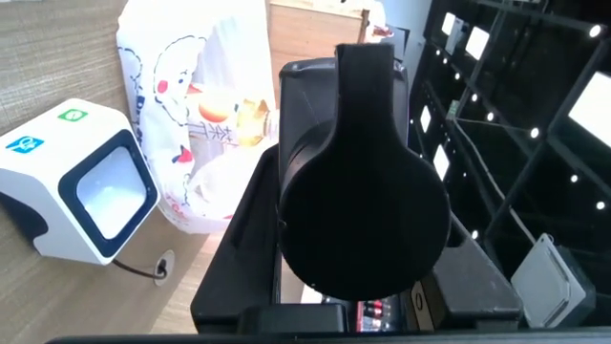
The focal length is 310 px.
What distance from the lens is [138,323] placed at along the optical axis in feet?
1.533

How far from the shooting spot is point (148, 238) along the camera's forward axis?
45.2cm

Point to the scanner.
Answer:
(81, 196)

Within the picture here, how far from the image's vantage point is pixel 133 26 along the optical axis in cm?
31.5

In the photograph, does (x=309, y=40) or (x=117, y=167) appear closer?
(x=117, y=167)

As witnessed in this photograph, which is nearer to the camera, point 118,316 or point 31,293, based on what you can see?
point 31,293

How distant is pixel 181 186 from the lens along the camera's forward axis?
35.5 centimetres

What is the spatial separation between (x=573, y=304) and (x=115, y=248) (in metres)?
3.120

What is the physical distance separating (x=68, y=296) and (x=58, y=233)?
0.114m

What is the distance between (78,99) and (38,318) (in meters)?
0.208

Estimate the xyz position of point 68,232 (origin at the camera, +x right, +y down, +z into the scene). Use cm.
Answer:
(-19.0, 5.0, 24.9)

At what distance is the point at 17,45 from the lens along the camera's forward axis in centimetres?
22.4

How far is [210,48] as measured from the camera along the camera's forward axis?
45.1 cm

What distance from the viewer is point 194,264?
61.1cm

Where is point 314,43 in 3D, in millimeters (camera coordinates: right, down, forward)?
(27, -342, 843)

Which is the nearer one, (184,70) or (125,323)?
(184,70)

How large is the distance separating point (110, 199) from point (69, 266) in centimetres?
11.3

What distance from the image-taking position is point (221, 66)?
46.1cm
